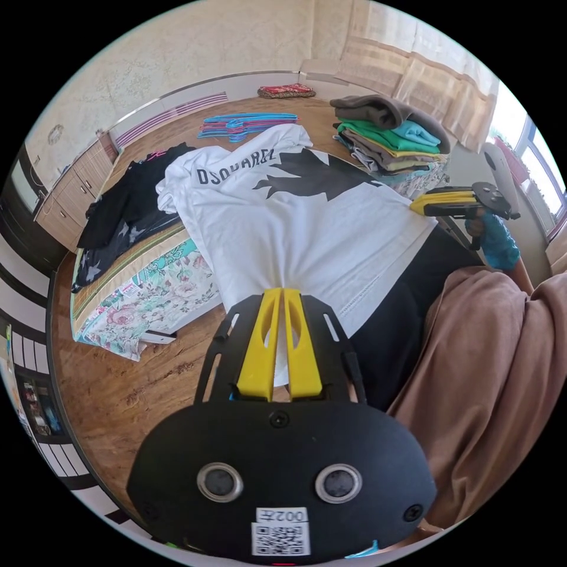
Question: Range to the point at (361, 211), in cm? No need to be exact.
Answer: 24 cm.

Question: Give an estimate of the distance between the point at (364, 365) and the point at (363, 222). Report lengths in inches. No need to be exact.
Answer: 8 in.

